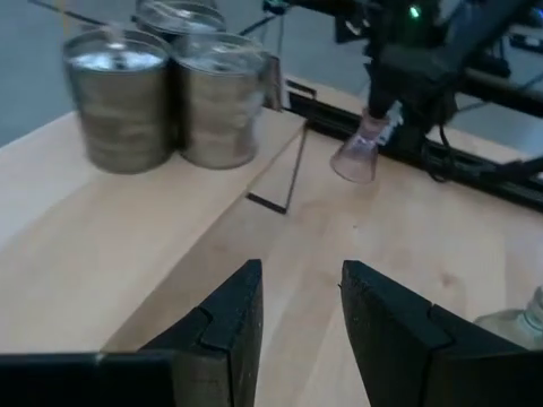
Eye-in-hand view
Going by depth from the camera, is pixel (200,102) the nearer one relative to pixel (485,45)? Yes
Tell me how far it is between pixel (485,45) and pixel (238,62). 0.30 m
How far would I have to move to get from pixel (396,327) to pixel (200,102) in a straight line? 0.25 m
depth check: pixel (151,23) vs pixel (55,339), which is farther Pixel (151,23)
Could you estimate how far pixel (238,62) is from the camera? 0.28 m
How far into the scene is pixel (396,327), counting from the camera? 0.07 m
